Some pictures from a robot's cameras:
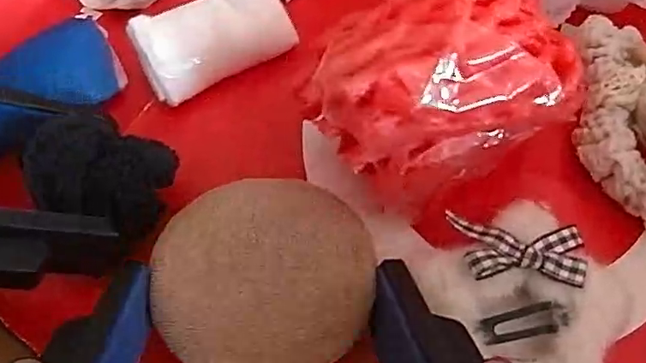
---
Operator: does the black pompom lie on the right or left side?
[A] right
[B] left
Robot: [B] left
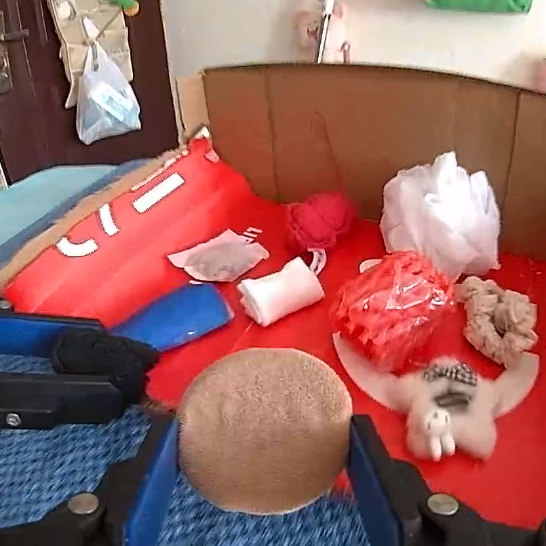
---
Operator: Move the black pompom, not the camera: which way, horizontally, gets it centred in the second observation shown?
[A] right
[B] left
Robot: [A] right
